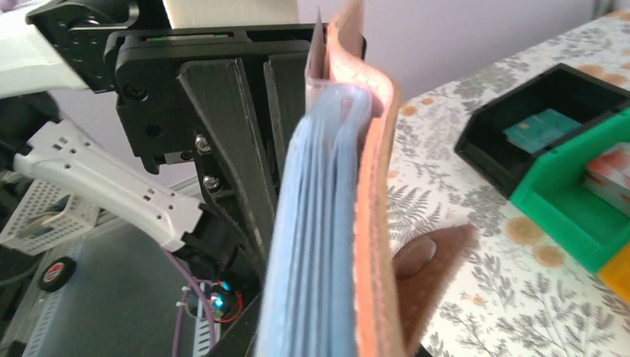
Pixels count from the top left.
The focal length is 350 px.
(1) Estimate depth: point x=37, y=125.
Options: 368 mm | 800 mm | 169 mm
Solution: 368 mm
(2) Where along the depth axis is point x=148, y=302, counting from the camera?
Options: 327 mm | 1085 mm | 180 mm | 596 mm
Solution: 596 mm
(3) What depth does the camera see point x=573, y=204 at?
Options: 431 mm | 880 mm
Solution: 431 mm
(4) How much farther from the camera is point x=551, y=49 than point x=621, y=217?
Options: 491 mm | 235 mm | 1026 mm
Solution: 235 mm
(5) I'm trying to figure out if point x=391, y=190 or point x=203, y=207 is closer to the camera. Which?
Options: point x=391, y=190 | point x=203, y=207
Solution: point x=203, y=207
